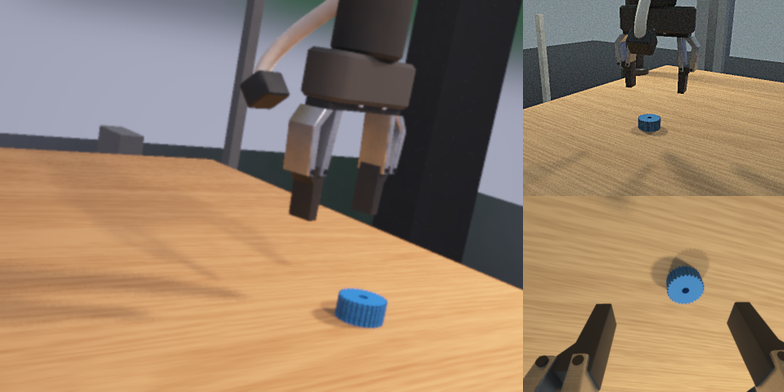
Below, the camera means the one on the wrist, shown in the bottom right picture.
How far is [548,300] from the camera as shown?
212 millimetres

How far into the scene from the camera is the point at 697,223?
5.83 inches

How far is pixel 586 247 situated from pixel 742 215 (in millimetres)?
151

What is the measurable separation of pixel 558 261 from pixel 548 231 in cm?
3.1

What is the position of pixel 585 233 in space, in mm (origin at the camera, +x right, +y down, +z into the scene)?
(-64, -57, 157)

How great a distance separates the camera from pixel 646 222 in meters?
0.149

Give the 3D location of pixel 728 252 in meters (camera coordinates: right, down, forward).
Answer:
(0.079, -0.043, 0.165)

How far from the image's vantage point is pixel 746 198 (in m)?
0.134

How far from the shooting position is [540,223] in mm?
152

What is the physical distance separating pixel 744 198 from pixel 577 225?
0.149m

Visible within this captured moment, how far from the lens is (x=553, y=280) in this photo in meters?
0.191

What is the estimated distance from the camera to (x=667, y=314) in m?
0.224

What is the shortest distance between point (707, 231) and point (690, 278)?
0.154 feet

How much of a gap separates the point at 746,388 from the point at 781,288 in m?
0.306

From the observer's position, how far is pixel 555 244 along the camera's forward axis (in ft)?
0.539

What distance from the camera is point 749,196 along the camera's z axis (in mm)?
133

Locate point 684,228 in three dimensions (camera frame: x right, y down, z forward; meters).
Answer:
(0.029, -0.061, 0.151)
